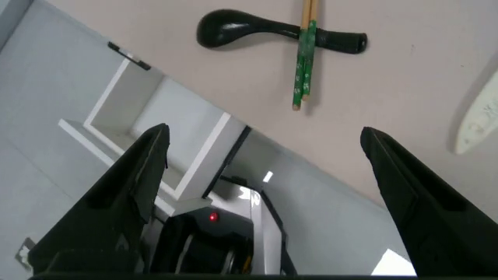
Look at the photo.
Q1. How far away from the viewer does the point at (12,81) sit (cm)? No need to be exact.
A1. 142 cm

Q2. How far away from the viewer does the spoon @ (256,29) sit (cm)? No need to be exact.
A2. 25 cm

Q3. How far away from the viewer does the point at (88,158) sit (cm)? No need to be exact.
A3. 125 cm

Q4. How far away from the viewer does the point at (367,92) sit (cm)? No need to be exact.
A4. 25 cm

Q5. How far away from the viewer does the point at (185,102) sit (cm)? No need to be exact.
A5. 73 cm

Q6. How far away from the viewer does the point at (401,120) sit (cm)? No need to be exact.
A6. 24 cm

